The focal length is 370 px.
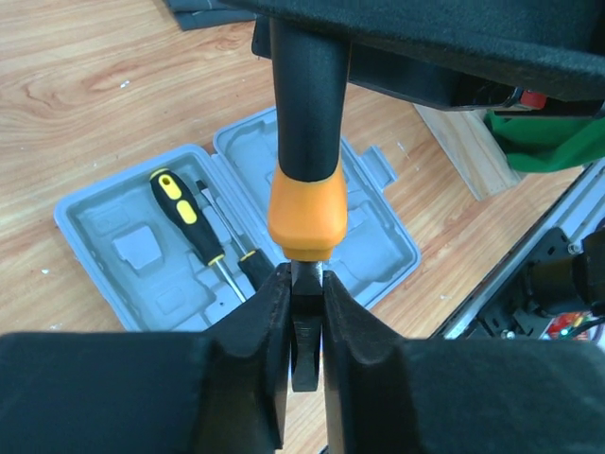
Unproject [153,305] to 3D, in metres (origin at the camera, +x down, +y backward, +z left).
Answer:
(0.056, -0.275, 0.116)

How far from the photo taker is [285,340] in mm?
108

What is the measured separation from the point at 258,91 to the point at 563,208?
0.45 m

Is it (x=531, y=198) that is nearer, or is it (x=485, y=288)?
(x=485, y=288)

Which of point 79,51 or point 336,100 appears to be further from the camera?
point 79,51

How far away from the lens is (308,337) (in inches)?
4.77

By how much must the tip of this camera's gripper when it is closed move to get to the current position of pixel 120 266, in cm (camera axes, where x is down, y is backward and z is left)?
(0.8, -12.4, 13.9)

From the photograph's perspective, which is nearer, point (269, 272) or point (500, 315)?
point (269, 272)

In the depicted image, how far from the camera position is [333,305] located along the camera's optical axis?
0.10 metres

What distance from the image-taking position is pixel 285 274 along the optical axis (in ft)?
0.44

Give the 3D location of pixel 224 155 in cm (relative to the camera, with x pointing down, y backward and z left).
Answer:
(-6.4, -31.4, 7.1)

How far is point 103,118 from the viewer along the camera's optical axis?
0.30 meters

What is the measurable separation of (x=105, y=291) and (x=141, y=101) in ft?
0.56

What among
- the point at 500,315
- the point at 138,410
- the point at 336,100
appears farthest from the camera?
the point at 500,315

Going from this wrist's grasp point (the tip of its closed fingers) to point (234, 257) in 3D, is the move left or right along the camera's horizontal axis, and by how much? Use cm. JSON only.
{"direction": "left", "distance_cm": 5.9}

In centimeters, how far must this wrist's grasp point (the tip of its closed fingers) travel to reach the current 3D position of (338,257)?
20.0

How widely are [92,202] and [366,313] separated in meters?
0.25

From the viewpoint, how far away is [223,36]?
1.221ft

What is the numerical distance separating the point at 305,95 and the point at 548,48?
0.04 meters

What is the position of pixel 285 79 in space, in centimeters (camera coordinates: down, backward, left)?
(-3.2, -7.8, 0.5)

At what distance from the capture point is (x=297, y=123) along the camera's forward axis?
0.266 ft

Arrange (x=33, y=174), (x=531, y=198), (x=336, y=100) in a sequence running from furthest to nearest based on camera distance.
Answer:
(x=531, y=198) → (x=33, y=174) → (x=336, y=100)

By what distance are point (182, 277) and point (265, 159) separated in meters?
0.13

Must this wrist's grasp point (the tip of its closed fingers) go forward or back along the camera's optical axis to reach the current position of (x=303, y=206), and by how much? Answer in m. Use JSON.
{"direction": "back", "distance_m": 0.058}

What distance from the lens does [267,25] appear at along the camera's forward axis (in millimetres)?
128

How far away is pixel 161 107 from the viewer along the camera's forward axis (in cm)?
32.7

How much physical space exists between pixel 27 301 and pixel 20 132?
0.13m
